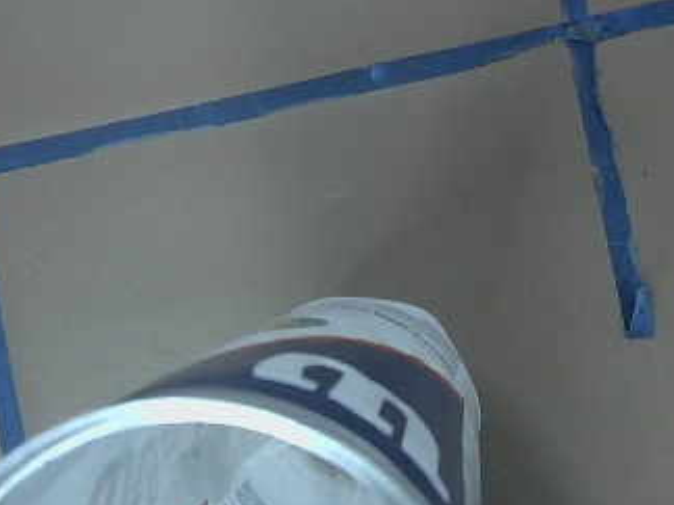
The z-distance from the camera to the spot at pixel 408,55 is 14.5 inches.
The spot at pixel 525,354 and the spot at pixel 354,171 are 3.8 inches apart.
The depth of the spot at pixel 525,354 is 14.4 inches.
